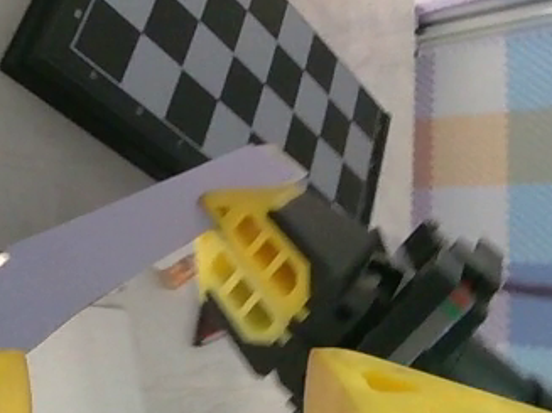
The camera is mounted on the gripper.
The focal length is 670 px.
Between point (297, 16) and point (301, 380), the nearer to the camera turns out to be point (301, 380).
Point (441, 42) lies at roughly eighty-seven centimetres from the camera.
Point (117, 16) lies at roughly thirty-eight centimetres from the camera.
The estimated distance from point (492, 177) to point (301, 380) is sixty-four centimetres.
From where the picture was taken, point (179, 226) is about twenty-four centimetres away.
